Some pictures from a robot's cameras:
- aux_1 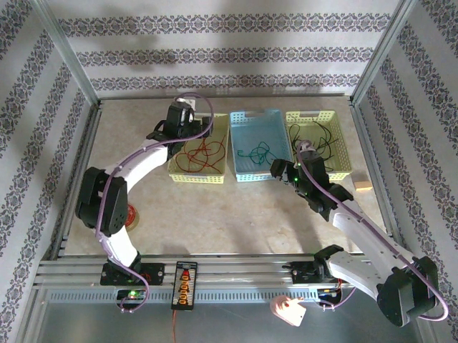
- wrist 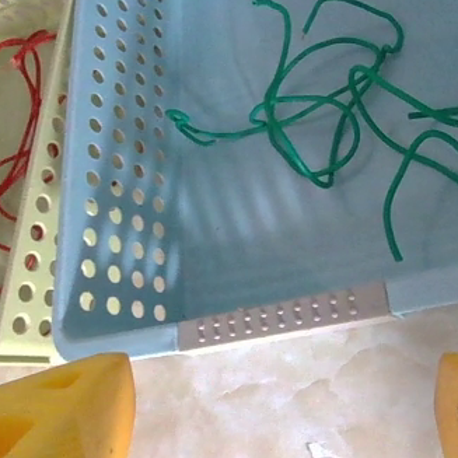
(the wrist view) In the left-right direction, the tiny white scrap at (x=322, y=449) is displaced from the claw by eighteen millimetres to the right.
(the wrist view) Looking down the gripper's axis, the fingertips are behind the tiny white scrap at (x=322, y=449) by ninety-seven millimetres.
